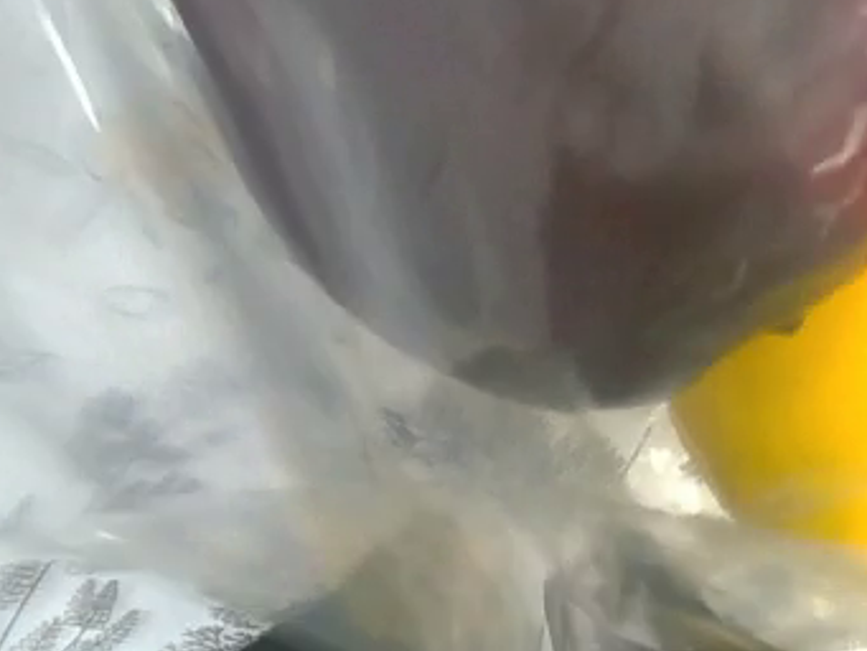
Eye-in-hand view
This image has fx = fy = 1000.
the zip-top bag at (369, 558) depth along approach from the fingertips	12 millimeters.
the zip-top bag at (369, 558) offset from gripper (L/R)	Left: 27 millimeters.
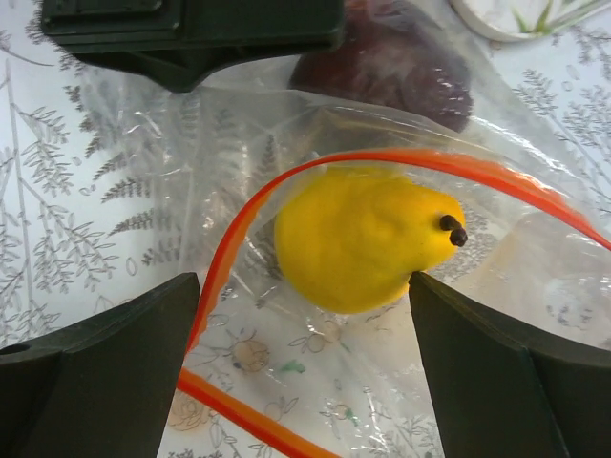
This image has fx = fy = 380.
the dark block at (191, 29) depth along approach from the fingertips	45 millimeters.
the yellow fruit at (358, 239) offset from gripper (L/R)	Right: 24 millimeters.
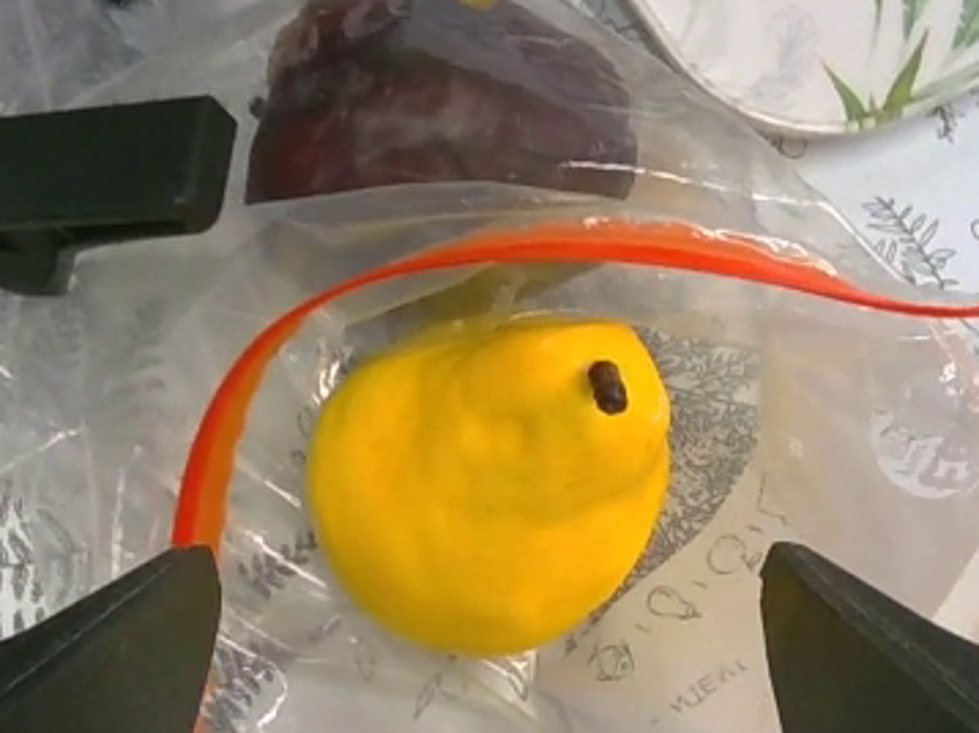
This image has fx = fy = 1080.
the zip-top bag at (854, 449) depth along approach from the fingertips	85 millimeters.
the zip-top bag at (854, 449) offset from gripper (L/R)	Right: 89 millimeters.
